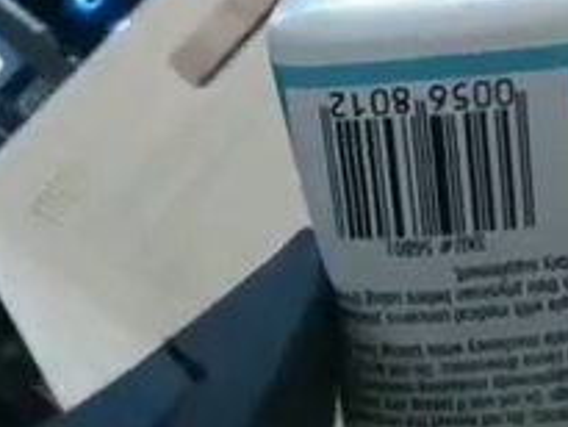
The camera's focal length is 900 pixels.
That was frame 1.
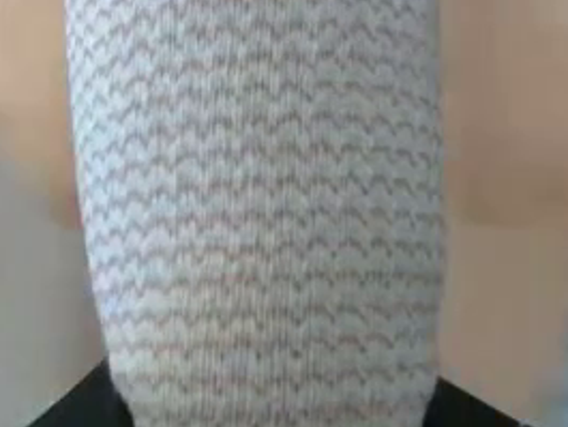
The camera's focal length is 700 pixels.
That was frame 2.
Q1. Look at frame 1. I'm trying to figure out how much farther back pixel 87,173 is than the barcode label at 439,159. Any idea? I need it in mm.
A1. 333 millimetres

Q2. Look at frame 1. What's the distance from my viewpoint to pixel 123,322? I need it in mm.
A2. 431 millimetres

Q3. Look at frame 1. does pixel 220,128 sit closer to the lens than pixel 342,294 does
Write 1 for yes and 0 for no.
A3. 0

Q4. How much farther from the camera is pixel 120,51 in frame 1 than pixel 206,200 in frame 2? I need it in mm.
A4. 335 millimetres

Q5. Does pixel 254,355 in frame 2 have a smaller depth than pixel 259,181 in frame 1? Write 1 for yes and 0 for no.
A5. 1

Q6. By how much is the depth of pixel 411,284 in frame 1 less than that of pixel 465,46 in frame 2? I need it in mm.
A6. 317 millimetres

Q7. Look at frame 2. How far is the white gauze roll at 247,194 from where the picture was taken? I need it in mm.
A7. 72 millimetres

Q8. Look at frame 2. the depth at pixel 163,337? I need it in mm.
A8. 73 millimetres

